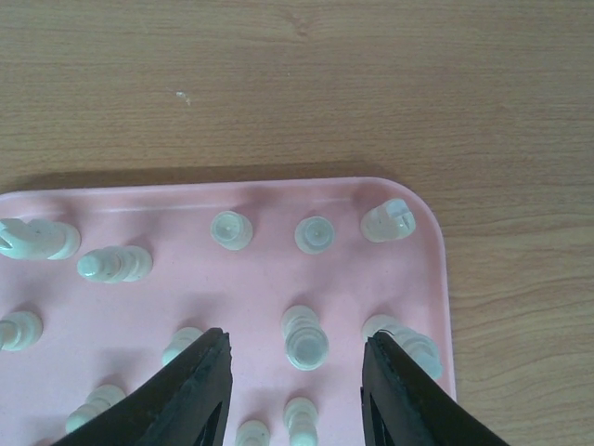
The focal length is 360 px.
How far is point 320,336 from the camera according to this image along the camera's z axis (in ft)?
0.412

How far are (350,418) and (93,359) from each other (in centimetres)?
12.1

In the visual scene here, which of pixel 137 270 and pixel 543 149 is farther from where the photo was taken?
pixel 543 149

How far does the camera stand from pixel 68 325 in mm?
164

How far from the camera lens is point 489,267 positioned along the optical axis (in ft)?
0.592

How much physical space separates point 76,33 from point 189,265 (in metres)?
0.127

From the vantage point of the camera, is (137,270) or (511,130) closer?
(137,270)

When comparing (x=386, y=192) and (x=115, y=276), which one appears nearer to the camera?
(x=115, y=276)

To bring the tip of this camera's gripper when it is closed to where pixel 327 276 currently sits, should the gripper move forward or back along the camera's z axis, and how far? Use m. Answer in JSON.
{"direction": "forward", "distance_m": 0.077}

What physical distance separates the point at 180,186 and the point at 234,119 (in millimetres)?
44

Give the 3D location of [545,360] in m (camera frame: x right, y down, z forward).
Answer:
(0.123, 0.069, 0.178)

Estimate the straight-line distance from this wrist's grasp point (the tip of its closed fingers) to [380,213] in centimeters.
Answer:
7.3

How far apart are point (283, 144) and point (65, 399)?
0.153m

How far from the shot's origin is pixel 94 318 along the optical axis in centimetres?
16.5

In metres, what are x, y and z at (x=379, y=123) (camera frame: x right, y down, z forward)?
(0.041, -0.050, 0.183)

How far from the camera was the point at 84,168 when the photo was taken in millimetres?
172

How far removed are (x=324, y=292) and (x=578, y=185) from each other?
144 mm

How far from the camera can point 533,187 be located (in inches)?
7.28

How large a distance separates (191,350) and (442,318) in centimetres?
12.4

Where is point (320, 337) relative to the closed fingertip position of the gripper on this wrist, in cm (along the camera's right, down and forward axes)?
(0.7, 0.6, 3.0)

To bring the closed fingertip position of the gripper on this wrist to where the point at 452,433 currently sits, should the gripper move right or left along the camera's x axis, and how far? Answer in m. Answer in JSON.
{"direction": "right", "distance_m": 0.021}

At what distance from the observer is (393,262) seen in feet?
0.573

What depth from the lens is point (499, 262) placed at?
7.12 inches

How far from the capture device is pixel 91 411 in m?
0.153

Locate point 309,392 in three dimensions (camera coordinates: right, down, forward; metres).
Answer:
(0.006, 0.079, 0.168)
